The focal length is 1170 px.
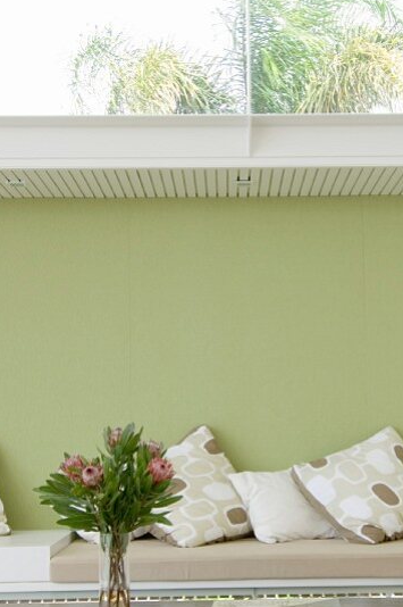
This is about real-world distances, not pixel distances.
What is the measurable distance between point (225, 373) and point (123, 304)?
656 mm

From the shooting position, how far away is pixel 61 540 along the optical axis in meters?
5.52

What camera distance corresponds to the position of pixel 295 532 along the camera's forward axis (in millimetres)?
5554

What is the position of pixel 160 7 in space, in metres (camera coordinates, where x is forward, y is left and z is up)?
(5.22, 0.18, 1.31)

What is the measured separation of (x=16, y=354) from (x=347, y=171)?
79.6 inches

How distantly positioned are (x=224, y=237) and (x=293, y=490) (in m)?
1.42

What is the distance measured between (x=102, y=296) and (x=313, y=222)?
120cm

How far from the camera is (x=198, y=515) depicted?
18.1 ft

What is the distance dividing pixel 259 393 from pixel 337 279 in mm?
744

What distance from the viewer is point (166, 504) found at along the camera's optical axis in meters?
3.56

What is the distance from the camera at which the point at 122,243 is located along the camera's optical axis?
624 cm

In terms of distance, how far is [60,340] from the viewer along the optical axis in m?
6.20

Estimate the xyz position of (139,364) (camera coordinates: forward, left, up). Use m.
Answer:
(6.18, 0.33, -0.32)

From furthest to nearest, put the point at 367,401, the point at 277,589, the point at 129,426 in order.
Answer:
the point at 367,401 > the point at 277,589 > the point at 129,426

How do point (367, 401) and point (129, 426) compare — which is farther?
point (367, 401)

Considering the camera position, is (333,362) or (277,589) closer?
(277,589)

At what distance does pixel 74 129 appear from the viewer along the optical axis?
5.33m

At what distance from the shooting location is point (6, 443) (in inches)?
243

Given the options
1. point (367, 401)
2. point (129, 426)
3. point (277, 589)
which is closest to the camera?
point (129, 426)

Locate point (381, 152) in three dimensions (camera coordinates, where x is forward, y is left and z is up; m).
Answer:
(5.33, -0.83, 0.69)

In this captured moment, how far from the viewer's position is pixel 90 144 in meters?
5.33

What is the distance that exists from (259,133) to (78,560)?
2.08 meters

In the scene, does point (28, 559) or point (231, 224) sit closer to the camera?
point (28, 559)
